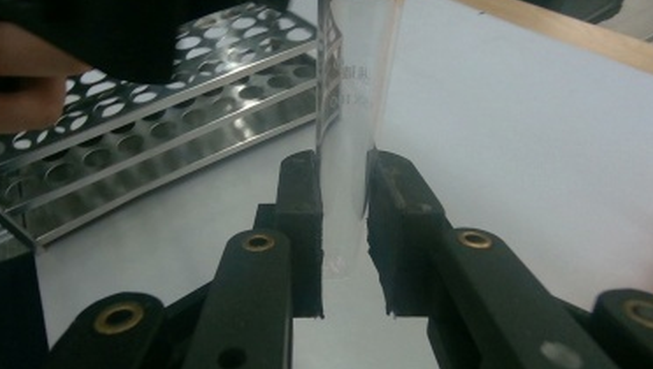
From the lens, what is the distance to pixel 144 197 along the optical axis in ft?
0.907

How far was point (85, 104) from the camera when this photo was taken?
23.7cm

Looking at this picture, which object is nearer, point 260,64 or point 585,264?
point 585,264

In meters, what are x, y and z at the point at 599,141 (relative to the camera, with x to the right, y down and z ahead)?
(0.205, -0.032, 0.290)

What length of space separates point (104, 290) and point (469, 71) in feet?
1.150

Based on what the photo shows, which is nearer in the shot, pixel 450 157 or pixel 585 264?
pixel 585 264

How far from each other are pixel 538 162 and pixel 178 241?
259mm

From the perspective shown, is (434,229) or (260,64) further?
(260,64)

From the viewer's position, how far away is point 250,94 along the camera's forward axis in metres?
0.285

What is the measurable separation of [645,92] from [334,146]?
371 mm

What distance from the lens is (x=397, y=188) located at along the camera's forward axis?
0.256 feet

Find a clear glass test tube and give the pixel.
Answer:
[350, 109]

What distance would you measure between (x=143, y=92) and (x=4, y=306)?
0.616 ft

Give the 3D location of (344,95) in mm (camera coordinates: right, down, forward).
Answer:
(3, -16, 71)

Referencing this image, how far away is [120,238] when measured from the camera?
253 mm

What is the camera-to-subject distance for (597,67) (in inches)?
14.10

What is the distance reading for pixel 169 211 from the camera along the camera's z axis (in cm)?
26.7

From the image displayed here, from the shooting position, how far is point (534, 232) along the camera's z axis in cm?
23.8
